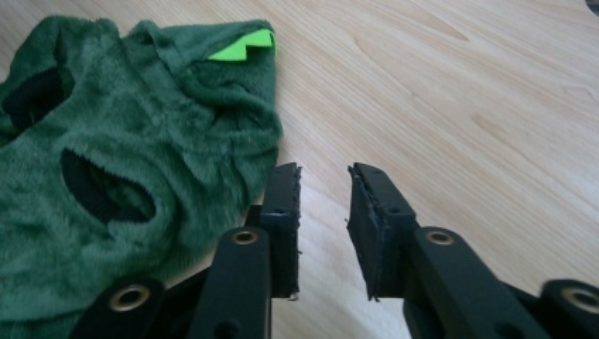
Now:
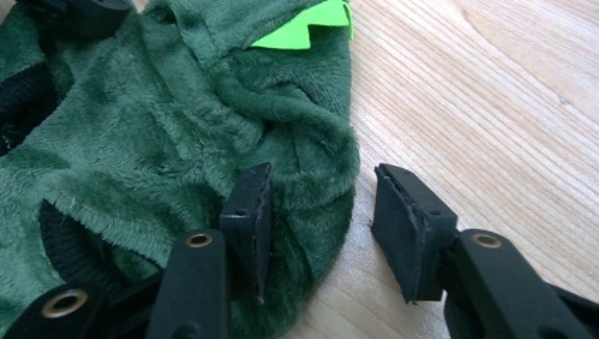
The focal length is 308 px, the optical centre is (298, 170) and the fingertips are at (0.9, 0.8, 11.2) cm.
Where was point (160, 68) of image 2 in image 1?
[141, 74]
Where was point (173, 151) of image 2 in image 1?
[149, 122]
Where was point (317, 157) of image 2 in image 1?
[253, 127]
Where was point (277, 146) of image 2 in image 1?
[225, 124]
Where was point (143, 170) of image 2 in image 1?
[129, 133]
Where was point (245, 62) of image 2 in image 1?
[203, 70]
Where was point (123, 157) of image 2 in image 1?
[115, 127]
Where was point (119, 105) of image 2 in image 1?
[111, 96]
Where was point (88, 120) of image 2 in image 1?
[89, 106]
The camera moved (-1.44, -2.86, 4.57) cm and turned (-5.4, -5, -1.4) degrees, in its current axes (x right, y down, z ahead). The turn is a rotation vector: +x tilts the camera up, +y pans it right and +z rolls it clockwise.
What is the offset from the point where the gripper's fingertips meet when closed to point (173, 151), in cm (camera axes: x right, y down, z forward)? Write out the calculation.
In image 1: (149, 122)
Lens distortion: small
Without the rotation = (149, 122) rotated by (5.4, 5, 1.4) degrees = (180, 91)
Parallax in y = 91 - 151 = -60 px
Pixels from centre = 91 - 170 = -79 px
Depth = (focal length * move down - pixels from centre * move ahead) / parallax = (308 * (-2.86) - (-79) * 4.57) / (-60) = (-880.88 - (-361.03)) / (-60) = -519.85 / (-60) = 8.7 cm
Right of the camera = (x - centre x) * depth / focal length = (173 - 298) * 8.7 / 308 = -3.5 cm
Down from the camera = (y - centre y) * depth / focal length = (151 - 170) * 8.7 / 308 = -0.5 cm
Offset = (right, down, depth) - fingertips = (-3.5, -0.5, 8.7) - (0.9, 0.8, 11.2) = (-4.4, -1.3, -2.5) cm
Between the fingers? no
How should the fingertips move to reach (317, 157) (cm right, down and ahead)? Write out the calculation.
In image 1: (253, 127)
Lens distortion: small
Without the rotation = (253, 127) rotated by (5.4, 5, 1.4) degrees = (281, 97)
Parallax in y = 97 - 157 = -60 px
Pixels from centre = 97 - 170 = -73 px
Depth = (focal length * move down - pixels from centre * move ahead) / parallax = (308 * (-2.86) - (-73) * 4.57) / (-60) = (-880.88 - (-333.61)) / (-60) = -547.27 / (-60) = 9.1 cm
Right of the camera = (x - centre x) * depth / focal length = (317 - 298) * 9.1 / 308 = 0.6 cm
Down from the camera = (y - centre y) * depth / focal length = (157 - 170) * 9.1 / 308 = -0.4 cm
Offset = (right, down, depth) - fingertips = (0.6, -0.4, 9.1) - (0.9, 0.8, 11.2) = (-0.3, -1.2, -2.1) cm
Between the fingers? maybe
